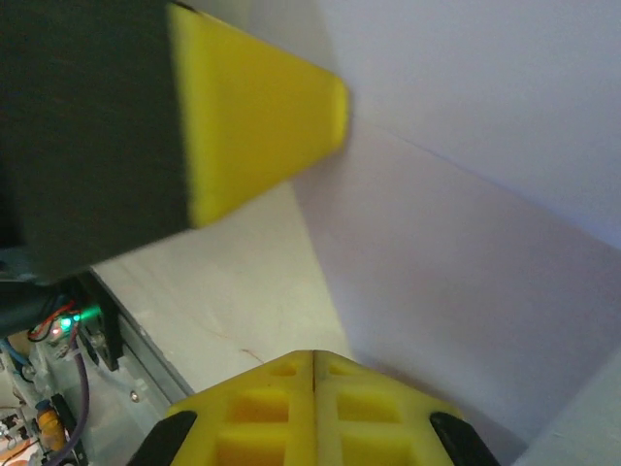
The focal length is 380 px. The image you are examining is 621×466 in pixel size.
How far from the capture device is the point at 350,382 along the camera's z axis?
7.4 centimetres

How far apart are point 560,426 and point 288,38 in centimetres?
10.1

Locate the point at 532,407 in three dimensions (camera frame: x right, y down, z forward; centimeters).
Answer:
(4.4, 3.4, 7.5)

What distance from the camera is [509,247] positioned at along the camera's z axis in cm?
6.9

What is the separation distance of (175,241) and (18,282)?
0.694 ft

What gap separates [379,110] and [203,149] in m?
0.039

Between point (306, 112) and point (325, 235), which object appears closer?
point (306, 112)

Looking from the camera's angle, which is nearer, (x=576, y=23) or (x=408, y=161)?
(x=576, y=23)

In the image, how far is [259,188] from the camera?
0.236 ft

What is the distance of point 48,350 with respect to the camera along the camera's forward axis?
2.100 ft

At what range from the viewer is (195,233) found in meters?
0.154

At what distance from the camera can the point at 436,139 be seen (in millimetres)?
73

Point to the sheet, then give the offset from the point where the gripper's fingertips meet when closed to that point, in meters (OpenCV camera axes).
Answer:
[466,291], offset (0.031, -0.022, -0.016)

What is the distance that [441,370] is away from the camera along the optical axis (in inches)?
3.45

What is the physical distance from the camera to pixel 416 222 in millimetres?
81

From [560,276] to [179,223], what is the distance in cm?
6.6

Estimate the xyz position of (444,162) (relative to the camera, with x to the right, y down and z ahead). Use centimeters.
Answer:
(2.6, -1.4, 7.3)
